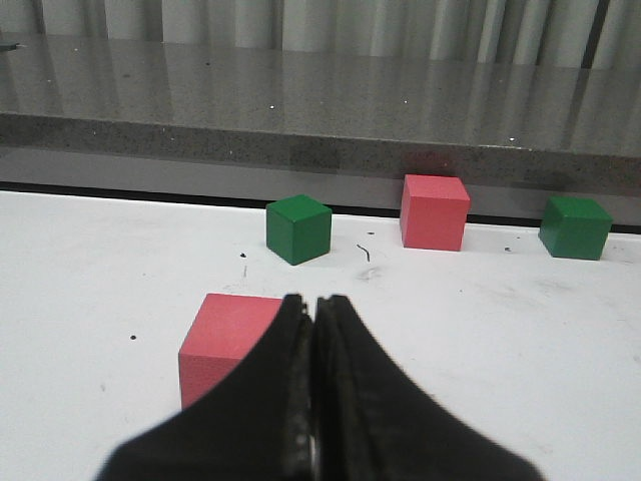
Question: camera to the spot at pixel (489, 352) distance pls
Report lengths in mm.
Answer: The camera is 381 mm from the spot at pixel (489, 352).

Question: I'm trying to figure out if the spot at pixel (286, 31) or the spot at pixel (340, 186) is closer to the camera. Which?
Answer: The nearer one is the spot at pixel (340, 186).

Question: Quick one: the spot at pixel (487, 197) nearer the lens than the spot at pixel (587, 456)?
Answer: No

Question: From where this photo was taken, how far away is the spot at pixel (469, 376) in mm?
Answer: I'd estimate 357 mm.

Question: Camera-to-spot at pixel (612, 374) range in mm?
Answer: 365 mm.

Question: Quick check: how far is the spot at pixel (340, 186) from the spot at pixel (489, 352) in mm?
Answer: Somewhere around 265 mm.

